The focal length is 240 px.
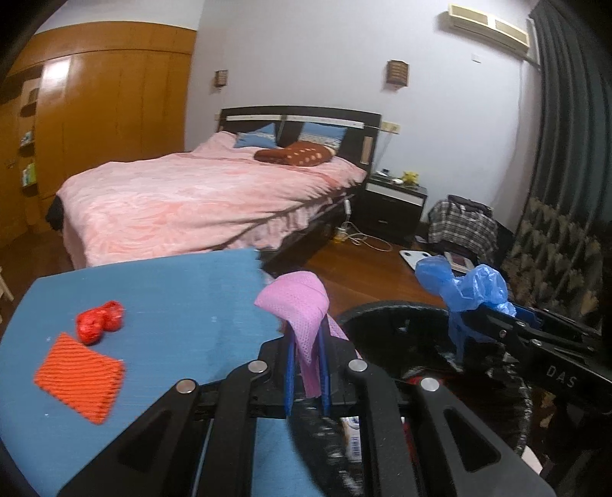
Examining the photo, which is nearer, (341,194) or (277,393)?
(277,393)

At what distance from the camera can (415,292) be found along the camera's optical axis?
4.189ft

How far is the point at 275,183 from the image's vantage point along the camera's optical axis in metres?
0.99

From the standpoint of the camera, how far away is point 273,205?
950mm

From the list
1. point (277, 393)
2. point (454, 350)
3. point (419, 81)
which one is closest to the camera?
point (277, 393)

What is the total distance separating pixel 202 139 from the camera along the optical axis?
274.2 cm

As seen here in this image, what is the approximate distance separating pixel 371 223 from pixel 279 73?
6.202 ft

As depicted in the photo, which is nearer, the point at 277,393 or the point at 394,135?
the point at 277,393

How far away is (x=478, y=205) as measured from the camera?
1.52 meters

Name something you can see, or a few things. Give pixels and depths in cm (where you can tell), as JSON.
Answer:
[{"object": "orange foam net", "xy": [82, 377]}, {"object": "black bin", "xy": [390, 310], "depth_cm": 35.4}, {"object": "blue table", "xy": [172, 302], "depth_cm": 32.8}, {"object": "pink face mask", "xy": [302, 317], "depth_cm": 10.5}, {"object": "red crumpled wrapper", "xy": [100, 321]}]

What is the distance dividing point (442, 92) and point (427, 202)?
3.471 ft

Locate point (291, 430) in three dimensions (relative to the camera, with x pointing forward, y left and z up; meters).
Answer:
(0.186, 0.014, -0.168)

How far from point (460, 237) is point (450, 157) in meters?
0.70

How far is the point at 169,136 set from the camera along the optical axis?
2.63 m

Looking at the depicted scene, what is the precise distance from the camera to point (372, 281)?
1.33 m

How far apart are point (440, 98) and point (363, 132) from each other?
0.82 metres

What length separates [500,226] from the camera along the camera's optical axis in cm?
147.8

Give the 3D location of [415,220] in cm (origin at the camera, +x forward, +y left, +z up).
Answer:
(165.0, -84.2, 31.1)
